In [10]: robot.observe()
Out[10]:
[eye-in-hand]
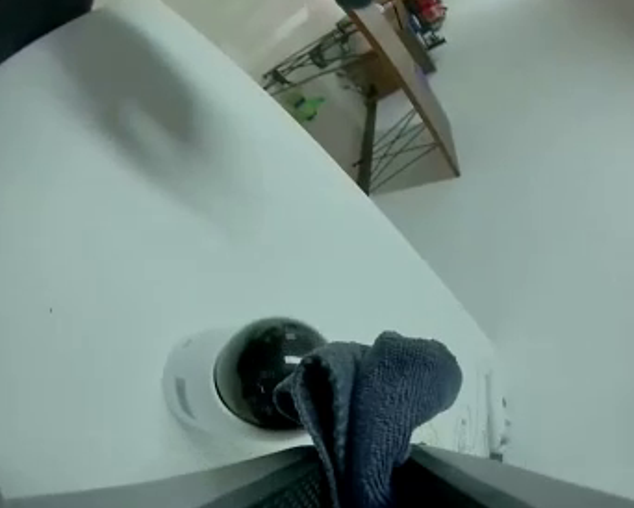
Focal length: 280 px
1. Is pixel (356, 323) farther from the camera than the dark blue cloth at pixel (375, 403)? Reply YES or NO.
YES
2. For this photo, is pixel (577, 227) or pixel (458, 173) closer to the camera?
pixel (577, 227)
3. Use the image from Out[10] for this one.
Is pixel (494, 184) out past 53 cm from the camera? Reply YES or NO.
YES
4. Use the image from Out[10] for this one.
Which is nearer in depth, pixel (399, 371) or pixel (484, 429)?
pixel (399, 371)
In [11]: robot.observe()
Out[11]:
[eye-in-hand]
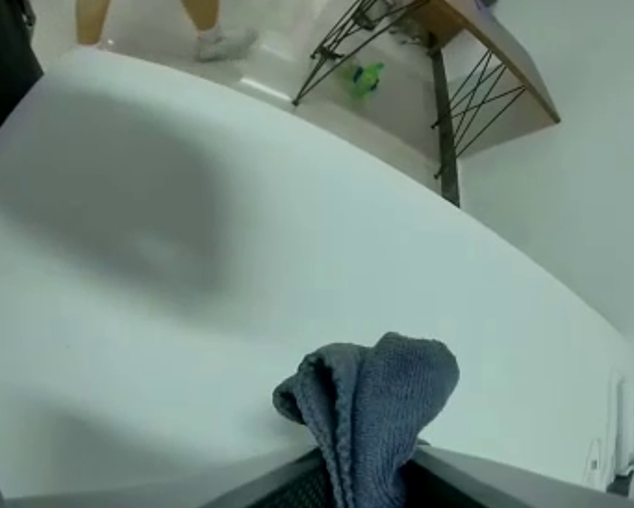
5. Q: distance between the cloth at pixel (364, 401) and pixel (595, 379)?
60 cm
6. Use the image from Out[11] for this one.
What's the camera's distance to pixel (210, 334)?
15 cm
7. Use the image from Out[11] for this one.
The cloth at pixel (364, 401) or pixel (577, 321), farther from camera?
pixel (577, 321)
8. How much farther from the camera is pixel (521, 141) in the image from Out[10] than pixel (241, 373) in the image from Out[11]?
107 cm
